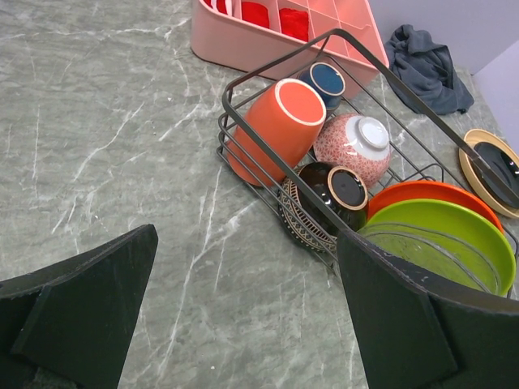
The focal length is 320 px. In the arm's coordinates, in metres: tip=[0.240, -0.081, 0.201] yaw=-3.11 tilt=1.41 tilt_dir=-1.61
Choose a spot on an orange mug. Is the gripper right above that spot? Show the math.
Orange mug: pixel (287, 115)
Going straight down, the gripper lands at: (172, 304)
Gap right in the picture ≈ 0.059 m
Gap up in the picture ≈ 0.150 m
Picture right, in the arm's axes = (cos(yaw), sin(yaw)) = (cos(-3.11), sin(-3.11)) = (-1.000, -0.032)
Picture up, in the arm's axes = (-sin(yaw), cos(yaw)) = (0.032, -1.000)
Move = gap right × picture right + gap up × picture up = 0.059 × (-1.000, -0.032) + 0.150 × (0.032, -1.000) = (-0.054, -0.152) m
Target = tip + move = (0.240, -0.081) + (-0.054, -0.152) = (0.186, -0.233) m
Length of the move = √((-0.054)² + (-0.152)²) = 0.161 m
Lined up (within 0.02 m)? 0.161 ≥ 0.02, so no
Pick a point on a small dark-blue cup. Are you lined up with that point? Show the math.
Small dark-blue cup: pixel (321, 76)
Going straight down, the gripper lands at: (172, 304)
Gap right in the picture ≈ 0.120 m
Gap up in the picture ≈ 0.254 m
Picture right, in the arm's axes = (cos(yaw), sin(yaw)) = (cos(-3.11), sin(-3.11)) = (-1.000, -0.032)
Picture up, in the arm's axes = (-sin(yaw), cos(yaw)) = (0.032, -1.000)
Move = gap right × picture right + gap up × picture up = 0.120 × (-1.000, -0.032) + 0.254 × (0.032, -1.000) = (-0.112, -0.258) m
Target = tip + move = (0.240, -0.081) + (-0.112, -0.258) = (0.128, -0.339) m
Length of the move = √((-0.112)² + (-0.258)²) = 0.281 m
Lined up (within 0.02 m)? 0.281 ≥ 0.02, so no
